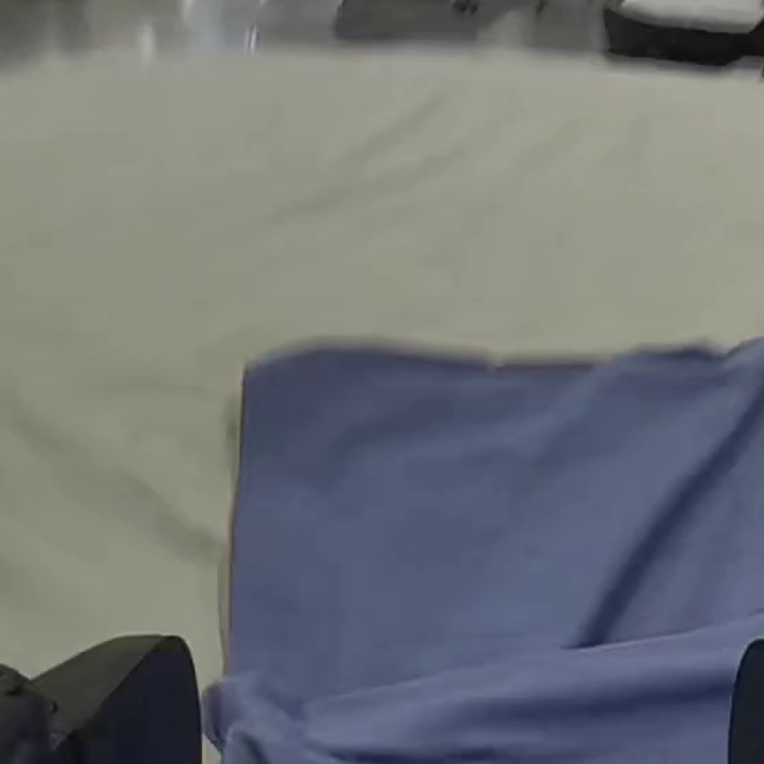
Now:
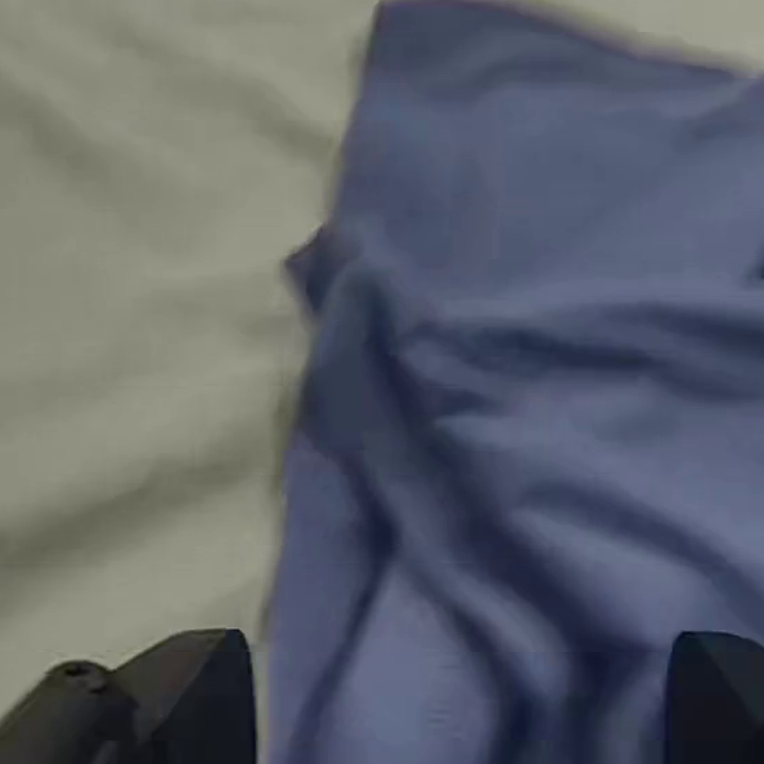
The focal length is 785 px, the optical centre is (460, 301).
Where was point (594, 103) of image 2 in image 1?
[445, 455]
